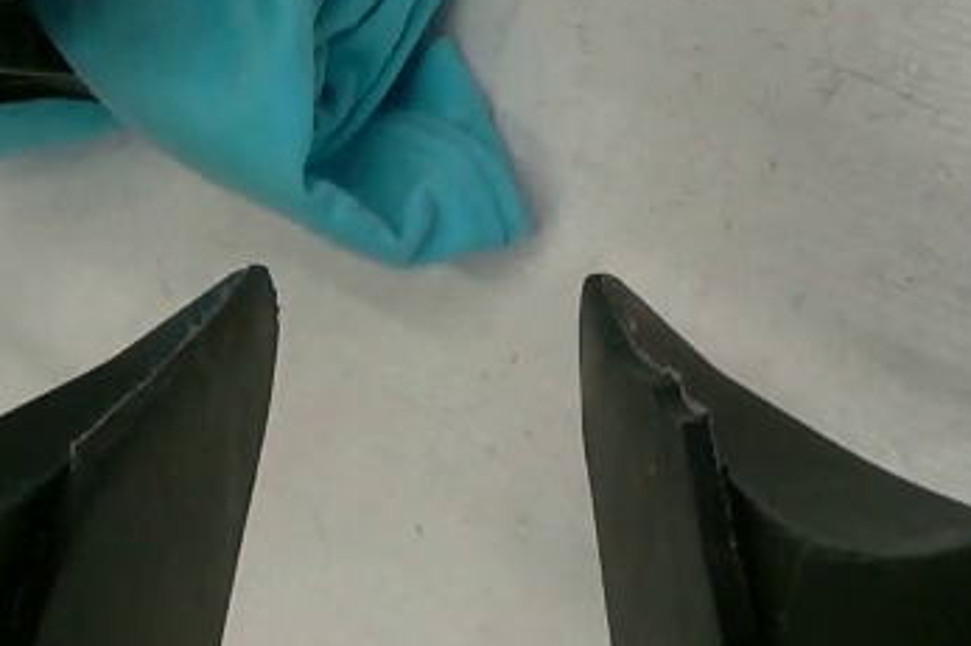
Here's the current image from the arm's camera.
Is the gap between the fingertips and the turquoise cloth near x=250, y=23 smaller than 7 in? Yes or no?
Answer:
yes
